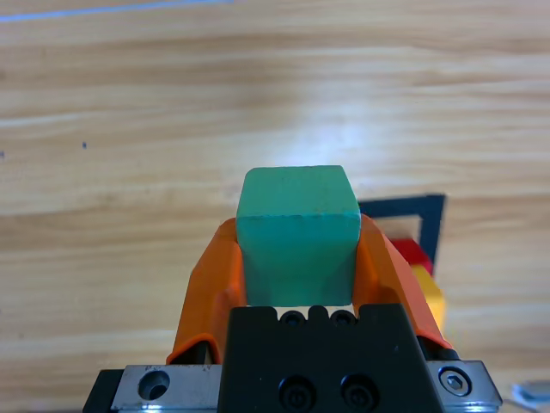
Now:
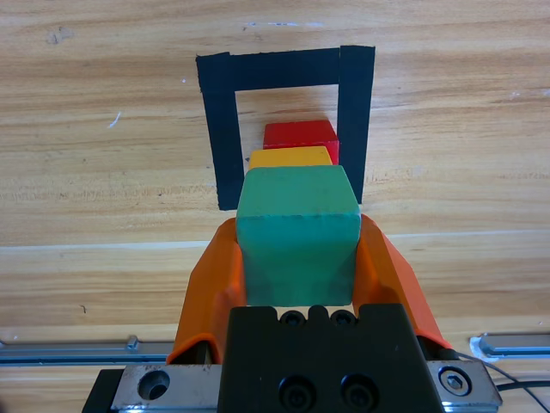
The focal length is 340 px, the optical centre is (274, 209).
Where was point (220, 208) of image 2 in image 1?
hidden
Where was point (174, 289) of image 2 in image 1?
hidden
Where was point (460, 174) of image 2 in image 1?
[505, 269]
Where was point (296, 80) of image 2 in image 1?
[394, 215]
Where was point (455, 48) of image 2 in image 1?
[502, 193]
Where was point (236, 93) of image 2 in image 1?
hidden
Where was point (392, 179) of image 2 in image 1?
[456, 274]
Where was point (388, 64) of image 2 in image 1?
[457, 203]
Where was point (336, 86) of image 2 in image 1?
[421, 217]
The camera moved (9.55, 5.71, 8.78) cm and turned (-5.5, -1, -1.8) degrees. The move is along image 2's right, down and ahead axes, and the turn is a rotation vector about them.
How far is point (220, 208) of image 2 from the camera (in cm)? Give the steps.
Same point in image 1: hidden, so can't triangulate
Depth by eye ≈ 24.6 cm
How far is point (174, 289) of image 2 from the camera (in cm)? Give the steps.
Same point in image 1: hidden, so can't triangulate
Depth by eye ≈ 28.7 cm
